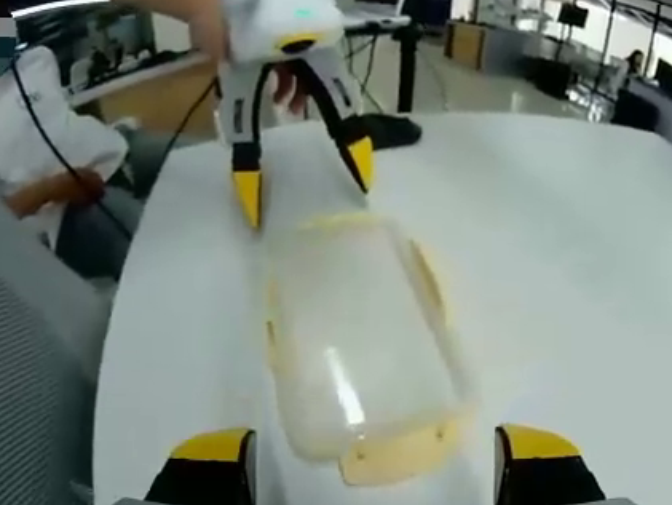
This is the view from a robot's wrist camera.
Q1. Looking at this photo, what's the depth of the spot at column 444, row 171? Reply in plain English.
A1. Somewhere near 0.361 m.

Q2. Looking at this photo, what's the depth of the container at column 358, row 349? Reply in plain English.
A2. Somewhere near 0.203 m.

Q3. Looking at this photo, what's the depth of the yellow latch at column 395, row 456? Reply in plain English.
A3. Somewhere near 0.148 m.

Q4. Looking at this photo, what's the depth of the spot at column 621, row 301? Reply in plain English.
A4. Somewhere near 0.209 m.

